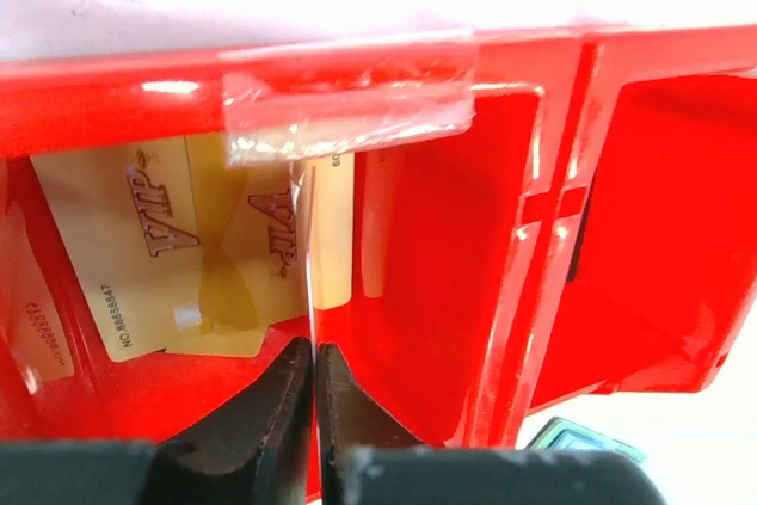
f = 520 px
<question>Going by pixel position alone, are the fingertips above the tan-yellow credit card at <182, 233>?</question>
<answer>No.</answer>
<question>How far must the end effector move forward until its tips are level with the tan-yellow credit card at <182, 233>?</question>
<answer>The approach-axis offset between the TCP and the tan-yellow credit card at <182, 233> is 0.033 meters.</answer>
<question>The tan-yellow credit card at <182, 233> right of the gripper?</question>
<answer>No</answer>
